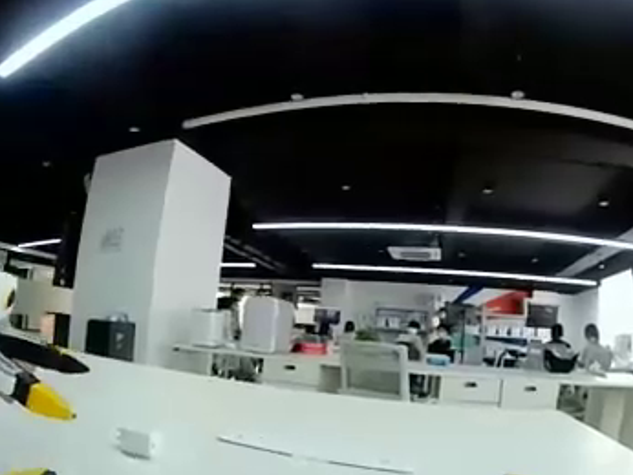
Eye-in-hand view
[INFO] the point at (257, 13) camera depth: 2.158 m
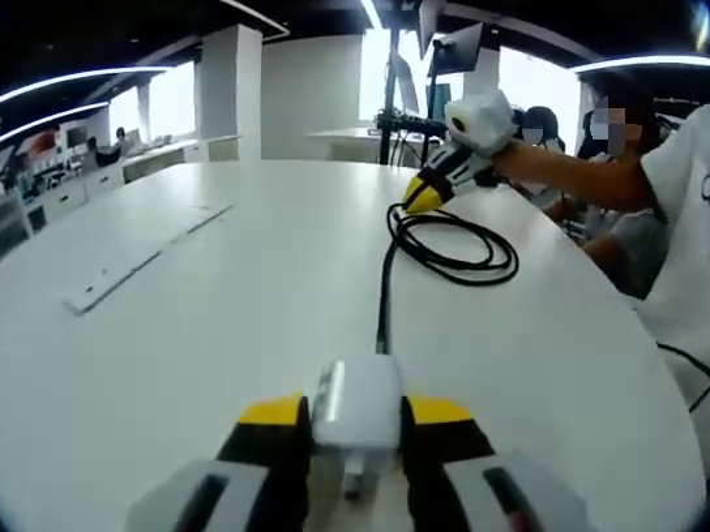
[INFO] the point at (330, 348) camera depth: 0.167 m
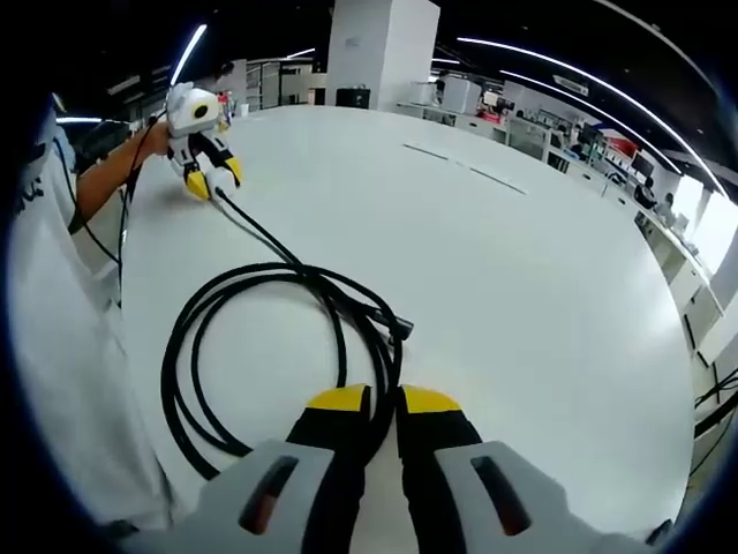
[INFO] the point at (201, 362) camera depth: 0.117 m
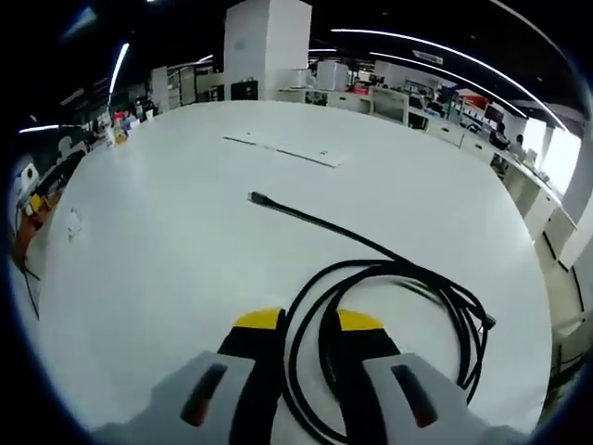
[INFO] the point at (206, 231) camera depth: 0.184 m
